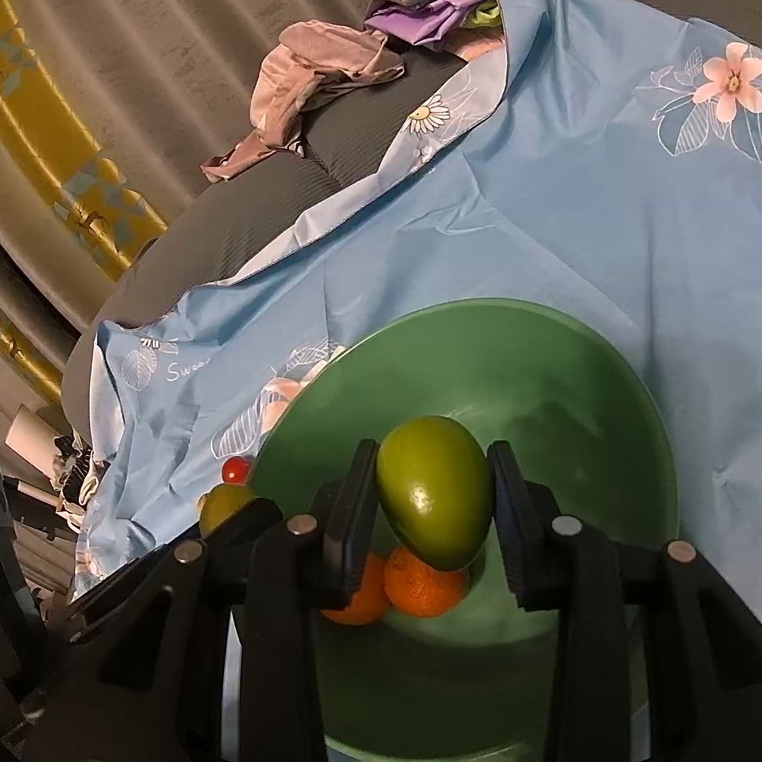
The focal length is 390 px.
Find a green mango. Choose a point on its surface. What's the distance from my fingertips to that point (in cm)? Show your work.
Where the fingertips would meet: at (441, 461), depth ~ 12.9 cm
Green mango: at (434, 481), depth ~ 9.4 cm
Forward = object depth - fingertip depth = 9.4 - 12.9 = -3.5 cm
Right of the fingertips ~ -0.2 cm
Down from the fingertips ~ -0.5 cm
Total distance = sqrt(forward**2 + right**2 + down**2) = sqrt((-3.5)**2 + (-0.2)**2 + (-0.5)**2) = 3.5 cm
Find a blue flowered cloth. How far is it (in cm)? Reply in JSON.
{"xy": [651, 182], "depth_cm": 30.7}
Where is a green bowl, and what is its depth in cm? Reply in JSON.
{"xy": [459, 683], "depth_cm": 13.3}
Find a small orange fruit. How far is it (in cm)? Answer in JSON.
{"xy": [416, 589], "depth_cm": 15.0}
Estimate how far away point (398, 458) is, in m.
0.099
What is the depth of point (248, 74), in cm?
69.6
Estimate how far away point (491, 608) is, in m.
0.159
